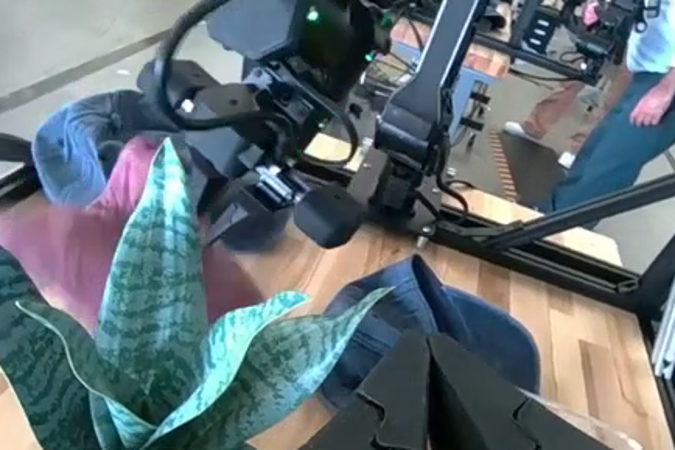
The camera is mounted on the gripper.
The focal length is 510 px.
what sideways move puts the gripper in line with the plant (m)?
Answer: Probably 0.120 meters to the left.
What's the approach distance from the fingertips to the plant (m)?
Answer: Around 0.121 meters forward.
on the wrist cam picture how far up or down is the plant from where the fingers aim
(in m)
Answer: Move 0.085 meters down.
